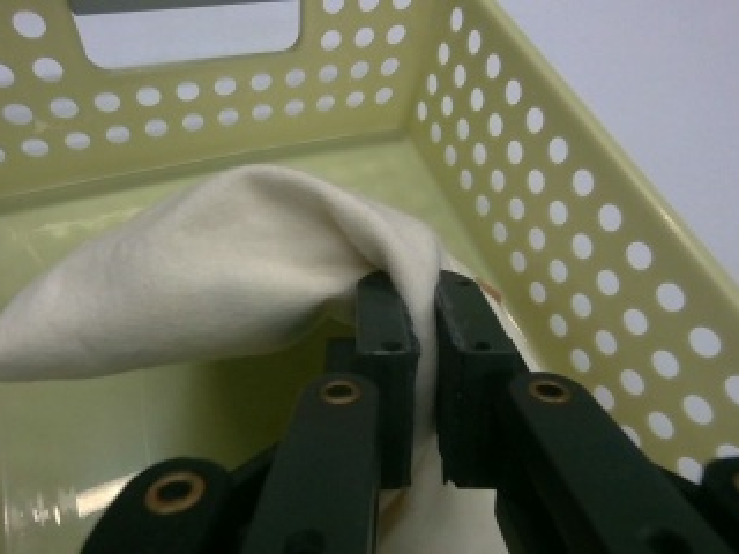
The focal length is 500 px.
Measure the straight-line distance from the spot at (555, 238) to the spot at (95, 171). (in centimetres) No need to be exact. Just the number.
19
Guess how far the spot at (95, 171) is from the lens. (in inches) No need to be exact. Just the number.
8
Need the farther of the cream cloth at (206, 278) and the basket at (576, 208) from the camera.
basket
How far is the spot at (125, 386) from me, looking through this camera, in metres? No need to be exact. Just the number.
0.17
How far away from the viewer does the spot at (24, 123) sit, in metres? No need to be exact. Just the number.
0.18
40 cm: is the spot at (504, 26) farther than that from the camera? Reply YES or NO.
NO
